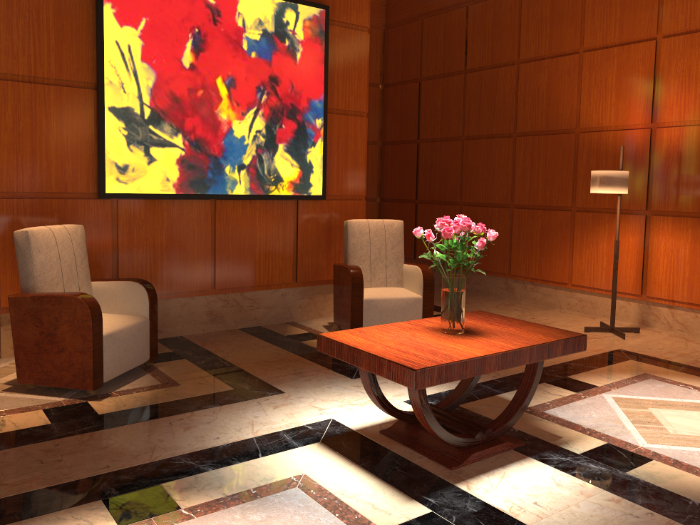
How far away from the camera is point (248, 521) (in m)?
2.41

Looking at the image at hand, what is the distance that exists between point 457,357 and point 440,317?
820 mm

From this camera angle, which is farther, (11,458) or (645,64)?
(645,64)

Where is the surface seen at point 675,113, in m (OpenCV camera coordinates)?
(2.91, -1.33, 5.59)

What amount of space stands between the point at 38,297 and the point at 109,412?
83cm

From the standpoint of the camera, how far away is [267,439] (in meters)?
3.17

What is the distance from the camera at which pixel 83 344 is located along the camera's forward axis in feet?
12.0

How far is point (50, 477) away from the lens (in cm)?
272

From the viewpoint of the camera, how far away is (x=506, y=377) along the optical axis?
4.27 m

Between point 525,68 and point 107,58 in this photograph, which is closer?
point 107,58

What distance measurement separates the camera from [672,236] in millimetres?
5686

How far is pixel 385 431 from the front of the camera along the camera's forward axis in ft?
10.7

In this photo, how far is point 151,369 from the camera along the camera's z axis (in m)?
4.28

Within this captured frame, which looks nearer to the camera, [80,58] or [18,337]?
[18,337]

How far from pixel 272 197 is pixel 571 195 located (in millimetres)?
3137

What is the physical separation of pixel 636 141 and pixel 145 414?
16.1ft

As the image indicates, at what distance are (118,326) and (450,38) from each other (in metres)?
5.63

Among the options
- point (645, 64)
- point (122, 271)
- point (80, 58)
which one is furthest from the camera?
point (645, 64)

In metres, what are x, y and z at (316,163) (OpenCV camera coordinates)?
(-0.31, -0.90, 5.69)

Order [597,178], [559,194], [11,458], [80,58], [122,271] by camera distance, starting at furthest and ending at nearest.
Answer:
1. [559,194]
2. [597,178]
3. [122,271]
4. [80,58]
5. [11,458]

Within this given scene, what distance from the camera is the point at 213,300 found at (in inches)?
211

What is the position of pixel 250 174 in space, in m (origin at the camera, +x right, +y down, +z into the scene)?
(-0.84, -0.75, 5.32)

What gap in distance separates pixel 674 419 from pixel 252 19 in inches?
166
